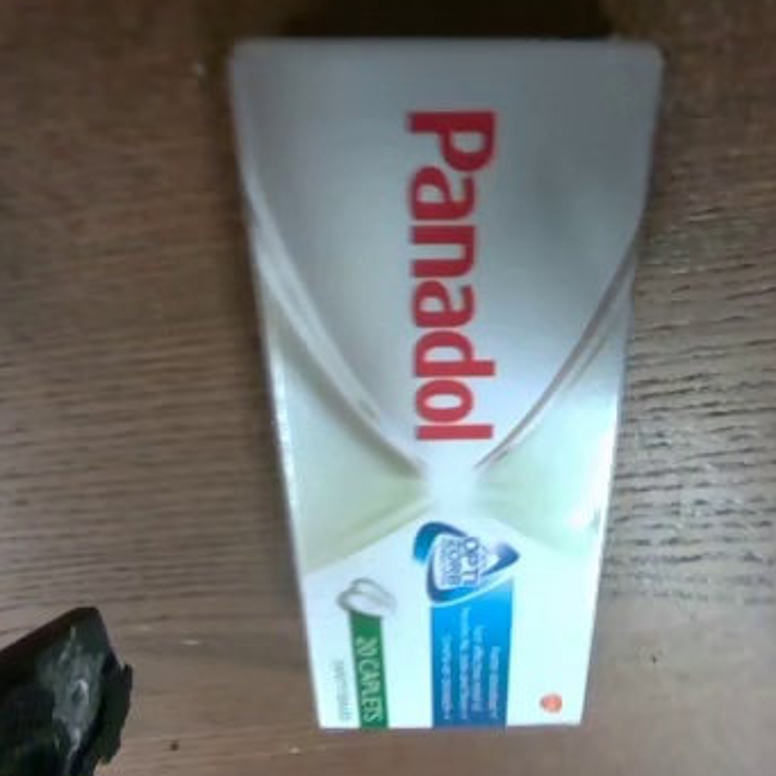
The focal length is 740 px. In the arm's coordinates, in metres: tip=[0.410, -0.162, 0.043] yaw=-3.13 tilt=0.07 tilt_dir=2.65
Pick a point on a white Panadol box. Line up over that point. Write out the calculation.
White Panadol box: at (444, 155)
Going straight down, the gripper lands at: (436, 524)
Offset right in the image ≈ 0.002 m
Offset up in the image ≈ 0.058 m
Image right, in the arm's axes = (cos(yaw), sin(yaw)) = (cos(-3.13), sin(-3.13)) = (-1.000, -0.012)
Image up, in the arm's axes = (-sin(yaw), cos(yaw)) = (0.012, -1.000)
Move = offset right × image right + offset up × image up = 0.002 × (-1.000, -0.012) + 0.058 × (0.012, -1.000) = (-0.001, -0.058) m
New position = tip + move = (0.410, -0.162) + (-0.001, -0.058) = (0.409, -0.220) m
Length of the move = √((-0.001)² + (-0.058)²) = 0.058 m
Lined up to begin with (within 0.02 m)? 0.058 ≥ 0.02, so no
